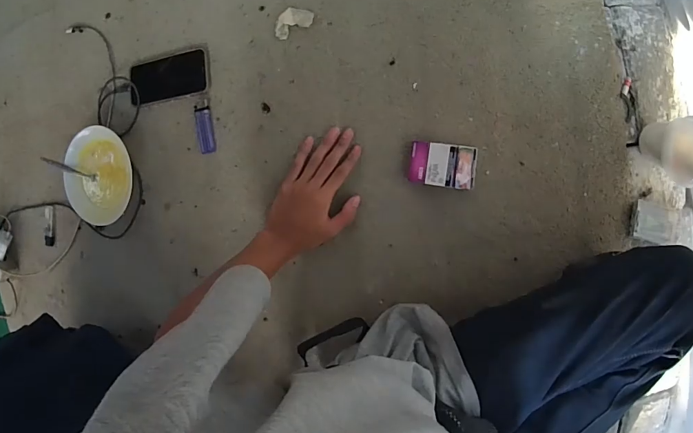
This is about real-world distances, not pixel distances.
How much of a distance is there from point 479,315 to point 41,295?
0.820 meters

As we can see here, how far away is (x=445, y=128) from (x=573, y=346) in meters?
0.326

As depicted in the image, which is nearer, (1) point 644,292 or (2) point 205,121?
(1) point 644,292

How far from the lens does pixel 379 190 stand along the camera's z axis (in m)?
0.581

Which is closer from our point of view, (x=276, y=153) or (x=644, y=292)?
(x=644, y=292)

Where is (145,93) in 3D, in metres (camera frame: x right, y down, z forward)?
(-0.954, -0.574, 1.793)

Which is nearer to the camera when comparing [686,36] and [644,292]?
[644,292]

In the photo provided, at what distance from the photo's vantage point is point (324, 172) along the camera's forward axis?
22.62 inches

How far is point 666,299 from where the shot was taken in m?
0.350

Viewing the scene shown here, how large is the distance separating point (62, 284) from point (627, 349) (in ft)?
3.013

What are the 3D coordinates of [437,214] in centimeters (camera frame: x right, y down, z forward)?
(12.4, -0.1, 57.5)

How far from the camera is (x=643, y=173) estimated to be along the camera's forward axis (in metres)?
0.519

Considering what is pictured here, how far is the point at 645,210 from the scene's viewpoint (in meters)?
0.501

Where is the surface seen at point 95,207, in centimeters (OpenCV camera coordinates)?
(-42.3, -0.8, 62.9)

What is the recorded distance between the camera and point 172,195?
0.623 metres

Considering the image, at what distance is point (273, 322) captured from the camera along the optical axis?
0.637 m

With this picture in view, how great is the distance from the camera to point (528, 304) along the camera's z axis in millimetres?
444

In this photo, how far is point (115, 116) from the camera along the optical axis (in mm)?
618

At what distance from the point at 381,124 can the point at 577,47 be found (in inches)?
12.33

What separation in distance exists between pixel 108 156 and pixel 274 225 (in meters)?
0.301

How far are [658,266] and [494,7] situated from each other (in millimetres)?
404
